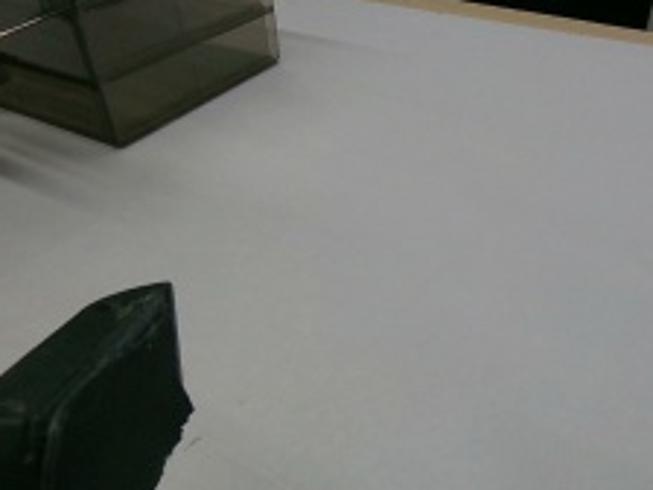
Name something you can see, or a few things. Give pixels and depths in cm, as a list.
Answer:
- box [85, 18]: 30.9 cm
- bare white table [473, 261]: 24.3 cm

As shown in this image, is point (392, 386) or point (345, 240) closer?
point (392, 386)

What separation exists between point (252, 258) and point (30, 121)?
19.9cm

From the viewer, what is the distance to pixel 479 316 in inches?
8.57

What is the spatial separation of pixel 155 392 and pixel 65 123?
0.314 m

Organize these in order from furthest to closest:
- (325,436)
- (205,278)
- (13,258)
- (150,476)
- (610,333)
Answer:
1. (13,258)
2. (205,278)
3. (610,333)
4. (325,436)
5. (150,476)

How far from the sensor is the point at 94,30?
0.314 metres

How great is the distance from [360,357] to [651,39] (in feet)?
1.122

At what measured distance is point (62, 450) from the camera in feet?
0.207

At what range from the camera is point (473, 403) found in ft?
0.616

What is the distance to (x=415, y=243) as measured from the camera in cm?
25.5

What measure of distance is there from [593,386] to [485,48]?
0.958 ft

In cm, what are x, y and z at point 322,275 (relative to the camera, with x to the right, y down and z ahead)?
(-0.1, 1.2, 24.3)

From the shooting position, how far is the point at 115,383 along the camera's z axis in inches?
2.84

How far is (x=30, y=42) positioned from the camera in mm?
334

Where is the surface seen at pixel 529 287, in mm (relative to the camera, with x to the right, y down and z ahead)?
(75, 16, 227)

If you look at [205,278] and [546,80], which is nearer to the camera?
[205,278]

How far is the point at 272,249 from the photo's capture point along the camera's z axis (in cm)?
26.0
